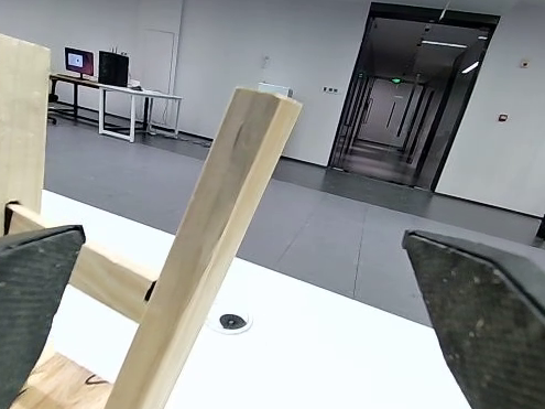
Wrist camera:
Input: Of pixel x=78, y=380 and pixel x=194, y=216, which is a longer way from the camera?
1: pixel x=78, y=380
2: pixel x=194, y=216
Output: 1
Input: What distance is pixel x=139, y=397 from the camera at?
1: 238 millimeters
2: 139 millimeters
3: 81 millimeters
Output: 2
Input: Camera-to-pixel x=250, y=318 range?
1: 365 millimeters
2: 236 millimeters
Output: 1
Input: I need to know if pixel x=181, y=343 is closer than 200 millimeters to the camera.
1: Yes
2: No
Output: 1
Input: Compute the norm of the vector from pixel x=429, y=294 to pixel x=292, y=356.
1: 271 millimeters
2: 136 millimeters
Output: 1
